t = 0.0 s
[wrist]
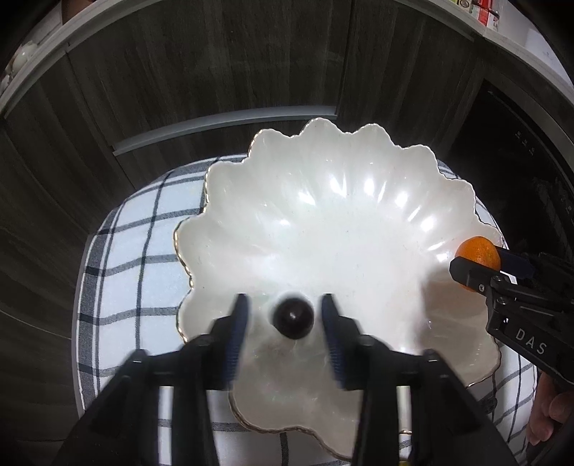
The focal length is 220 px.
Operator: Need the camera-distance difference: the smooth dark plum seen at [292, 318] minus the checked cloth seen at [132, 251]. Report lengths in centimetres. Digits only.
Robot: -9.4
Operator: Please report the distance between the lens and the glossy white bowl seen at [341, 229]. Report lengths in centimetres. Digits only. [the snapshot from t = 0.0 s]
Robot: 21.2
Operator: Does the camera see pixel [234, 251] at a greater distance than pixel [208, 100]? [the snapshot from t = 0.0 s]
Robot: no
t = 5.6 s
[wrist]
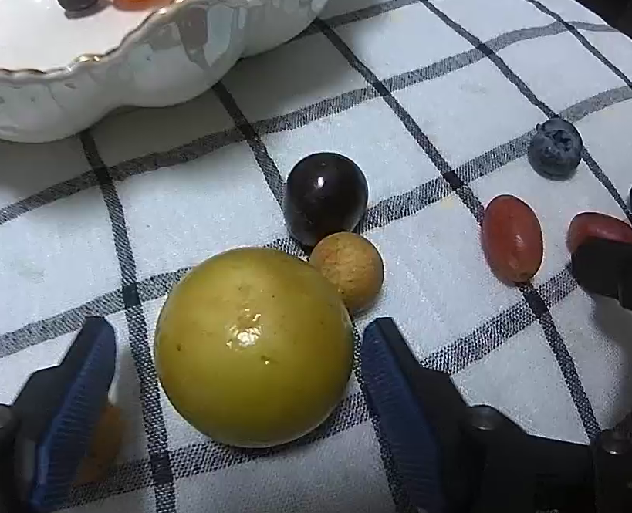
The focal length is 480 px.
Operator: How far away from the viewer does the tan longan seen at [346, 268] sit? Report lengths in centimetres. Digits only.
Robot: 12.5
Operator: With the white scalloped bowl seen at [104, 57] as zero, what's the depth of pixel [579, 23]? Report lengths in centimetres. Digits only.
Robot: 9.8
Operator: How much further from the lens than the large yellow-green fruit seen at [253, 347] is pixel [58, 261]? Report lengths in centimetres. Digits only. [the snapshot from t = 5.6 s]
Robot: 5.0
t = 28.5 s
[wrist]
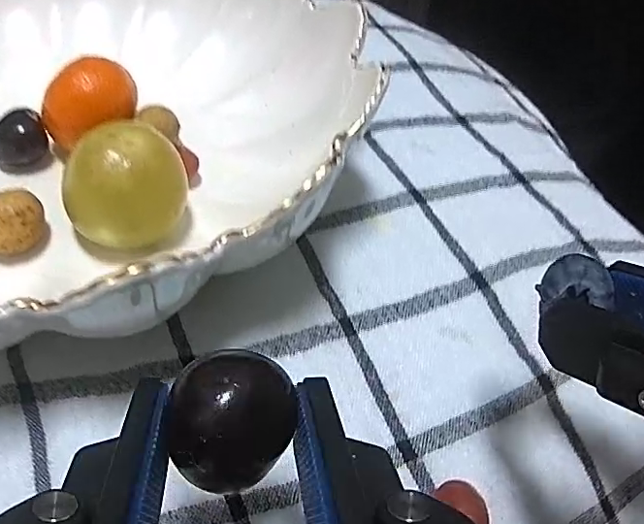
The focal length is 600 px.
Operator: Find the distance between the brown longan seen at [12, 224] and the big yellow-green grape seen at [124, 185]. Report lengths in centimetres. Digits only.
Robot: 4.6
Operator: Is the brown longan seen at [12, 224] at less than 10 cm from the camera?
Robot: no
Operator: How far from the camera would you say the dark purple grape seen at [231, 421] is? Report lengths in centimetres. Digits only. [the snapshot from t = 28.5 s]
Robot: 10.7
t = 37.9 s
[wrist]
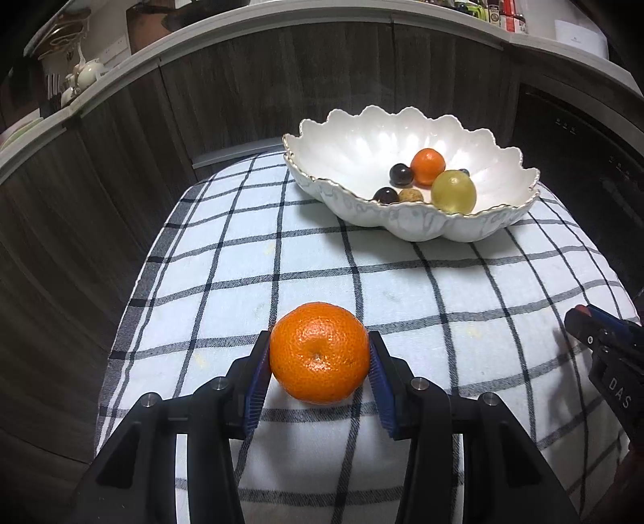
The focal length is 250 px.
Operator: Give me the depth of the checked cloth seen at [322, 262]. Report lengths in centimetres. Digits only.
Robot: 20.1
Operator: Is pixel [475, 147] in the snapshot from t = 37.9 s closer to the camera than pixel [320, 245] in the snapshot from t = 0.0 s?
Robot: no
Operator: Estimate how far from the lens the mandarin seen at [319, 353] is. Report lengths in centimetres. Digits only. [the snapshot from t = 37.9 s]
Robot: 9.2
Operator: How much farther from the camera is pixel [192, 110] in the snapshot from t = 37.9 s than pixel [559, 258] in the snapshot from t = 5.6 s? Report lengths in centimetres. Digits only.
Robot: 33.2
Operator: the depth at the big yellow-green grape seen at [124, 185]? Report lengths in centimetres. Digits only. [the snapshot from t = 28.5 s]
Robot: 19.6
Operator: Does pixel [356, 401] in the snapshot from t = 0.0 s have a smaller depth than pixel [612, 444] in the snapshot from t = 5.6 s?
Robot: no
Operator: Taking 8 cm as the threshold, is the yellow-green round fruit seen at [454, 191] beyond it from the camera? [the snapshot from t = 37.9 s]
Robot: yes
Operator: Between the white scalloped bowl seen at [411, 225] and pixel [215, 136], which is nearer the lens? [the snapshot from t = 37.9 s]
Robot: white scalloped bowl seen at [411, 225]
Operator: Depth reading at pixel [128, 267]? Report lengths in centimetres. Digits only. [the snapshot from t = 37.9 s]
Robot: 72.8
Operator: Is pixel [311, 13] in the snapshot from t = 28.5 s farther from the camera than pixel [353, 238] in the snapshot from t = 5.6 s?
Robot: yes
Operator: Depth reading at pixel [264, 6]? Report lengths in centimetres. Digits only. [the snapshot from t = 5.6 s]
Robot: 13.0
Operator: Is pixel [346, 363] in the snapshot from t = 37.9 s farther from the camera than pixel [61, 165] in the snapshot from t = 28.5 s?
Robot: no
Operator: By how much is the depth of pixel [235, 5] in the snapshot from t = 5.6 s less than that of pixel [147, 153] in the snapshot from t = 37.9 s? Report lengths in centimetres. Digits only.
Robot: 42.1
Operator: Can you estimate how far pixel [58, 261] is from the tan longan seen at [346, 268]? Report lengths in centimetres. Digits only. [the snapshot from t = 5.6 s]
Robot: 9.5
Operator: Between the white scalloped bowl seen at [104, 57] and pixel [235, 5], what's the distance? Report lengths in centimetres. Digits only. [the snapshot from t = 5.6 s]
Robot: 3.9
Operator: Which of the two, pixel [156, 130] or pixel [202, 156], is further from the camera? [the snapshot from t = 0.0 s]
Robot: pixel [202, 156]
